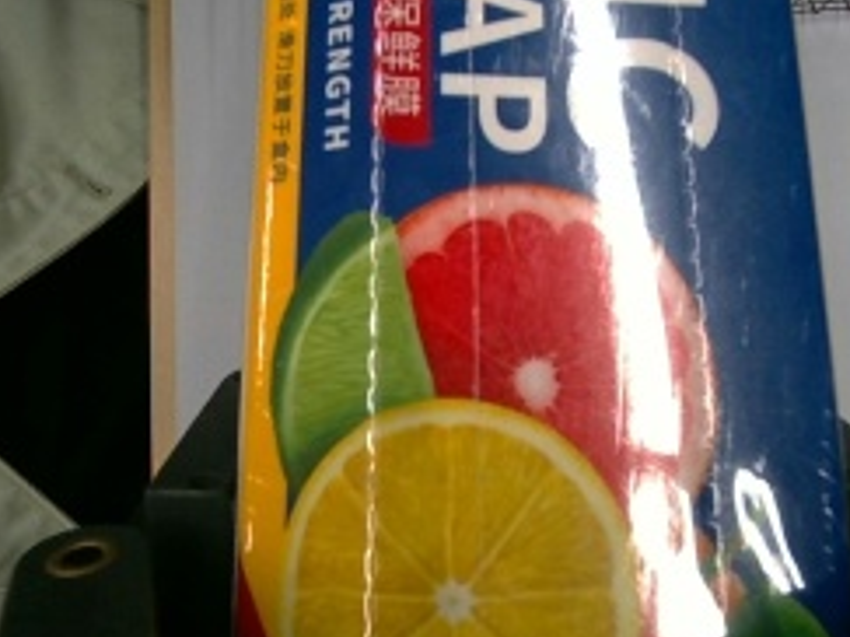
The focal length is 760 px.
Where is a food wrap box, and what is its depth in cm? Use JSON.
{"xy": [543, 554], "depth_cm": 6.8}
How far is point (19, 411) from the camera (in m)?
0.319
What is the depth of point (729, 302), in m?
0.074
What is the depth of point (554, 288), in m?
0.074
